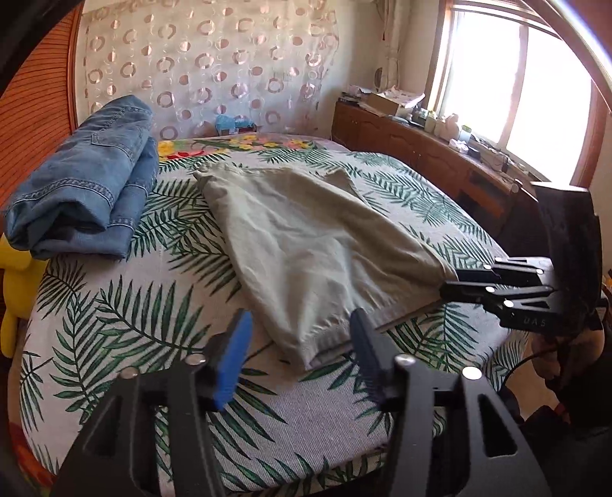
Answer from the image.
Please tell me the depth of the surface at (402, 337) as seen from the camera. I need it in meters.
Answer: Depth: 0.169 m.
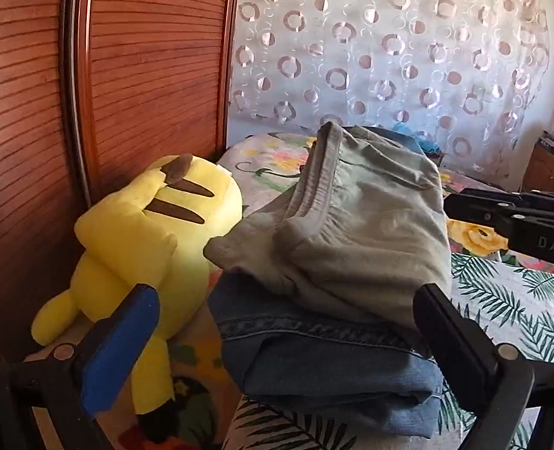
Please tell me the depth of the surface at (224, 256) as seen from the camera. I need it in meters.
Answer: Depth: 0.160 m.
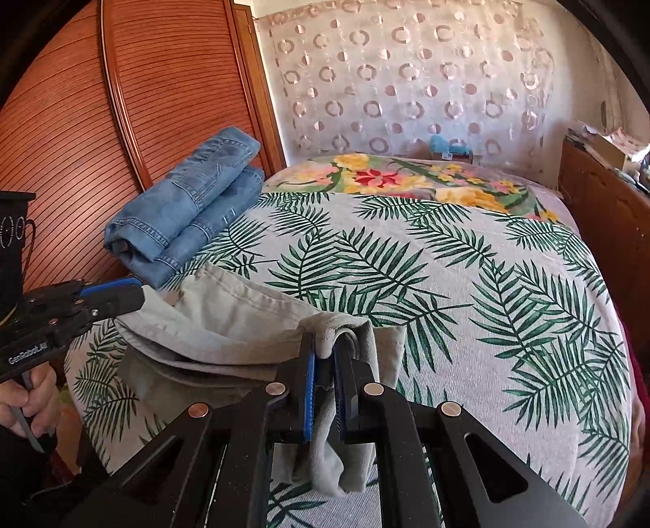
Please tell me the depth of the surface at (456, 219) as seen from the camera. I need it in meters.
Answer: Depth: 0.292 m.
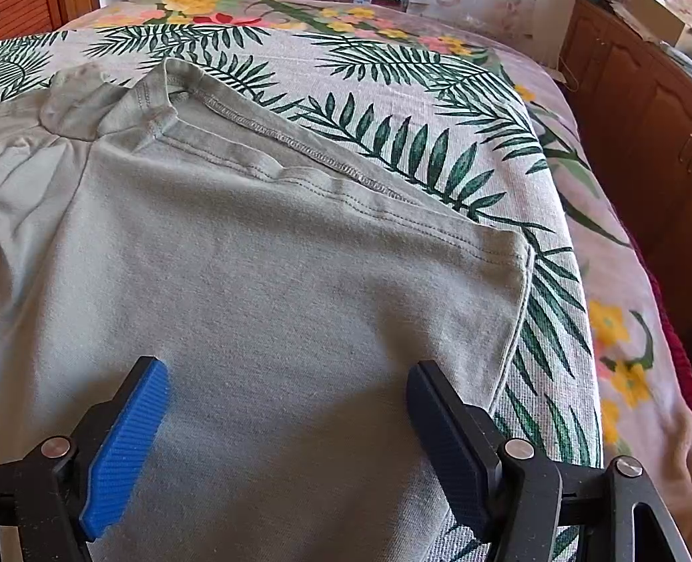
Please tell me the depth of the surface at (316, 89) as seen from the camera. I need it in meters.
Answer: Depth: 0.225 m.
